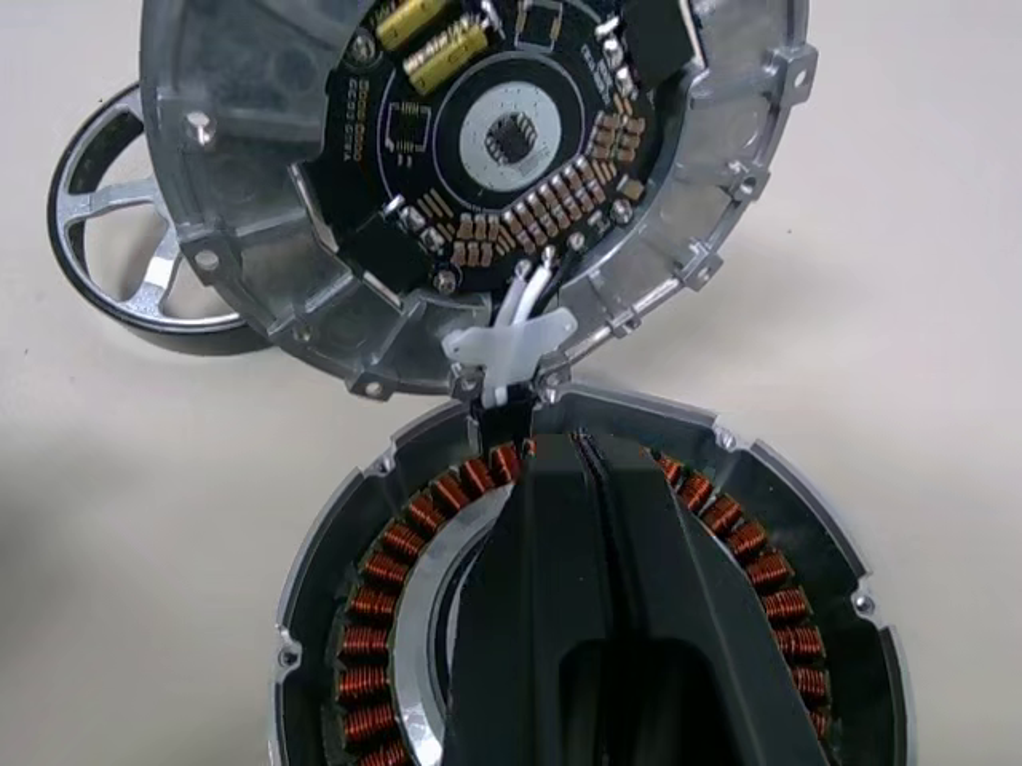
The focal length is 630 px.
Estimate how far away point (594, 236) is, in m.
0.110
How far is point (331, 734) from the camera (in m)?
0.095
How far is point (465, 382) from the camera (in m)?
0.115
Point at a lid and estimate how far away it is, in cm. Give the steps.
Position in the image: (441, 195)
Opposite edges: (166, 200), (752, 200)
Span in the image = 752 - 166 = 586 px
Real span ≈ 9.1 cm
Depth = focal length * real span / span in the image = 630 * 9.1 / 586 = 9.8 cm
